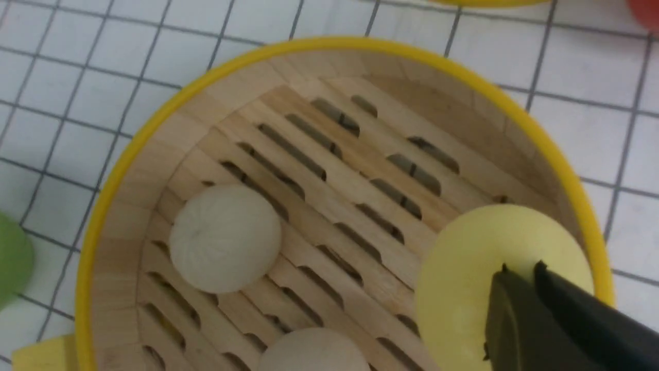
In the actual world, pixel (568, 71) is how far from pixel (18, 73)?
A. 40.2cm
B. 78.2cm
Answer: A
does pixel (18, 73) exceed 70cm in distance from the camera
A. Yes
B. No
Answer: B
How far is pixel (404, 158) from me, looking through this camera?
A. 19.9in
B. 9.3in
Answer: B
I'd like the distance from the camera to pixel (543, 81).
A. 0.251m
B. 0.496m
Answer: A
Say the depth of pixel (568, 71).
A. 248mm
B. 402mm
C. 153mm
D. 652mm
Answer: A
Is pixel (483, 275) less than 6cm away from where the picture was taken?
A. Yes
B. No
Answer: B
